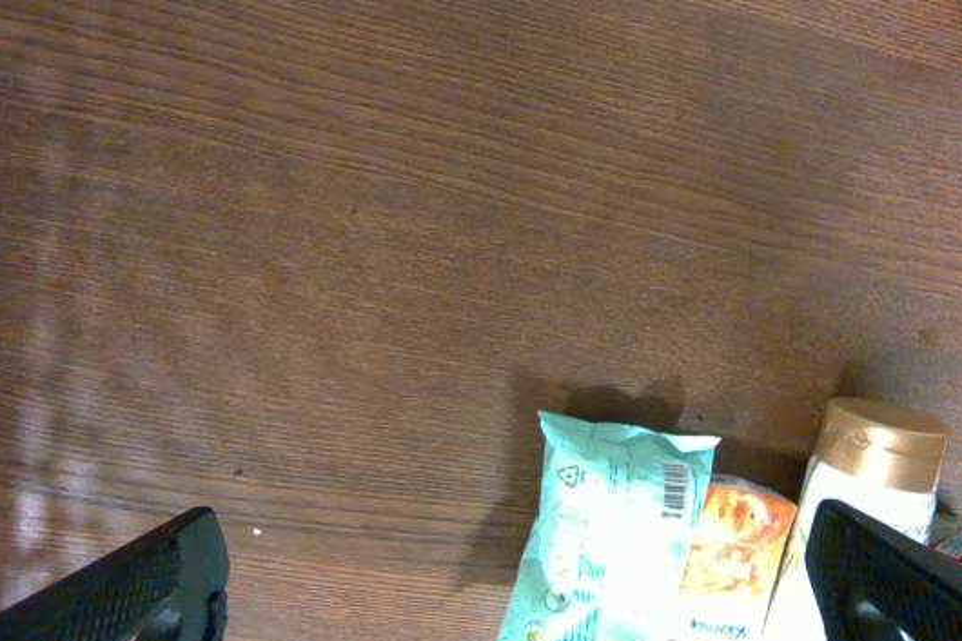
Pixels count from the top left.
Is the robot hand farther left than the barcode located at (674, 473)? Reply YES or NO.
YES
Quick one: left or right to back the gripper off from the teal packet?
left
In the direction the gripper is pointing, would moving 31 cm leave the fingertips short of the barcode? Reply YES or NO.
NO
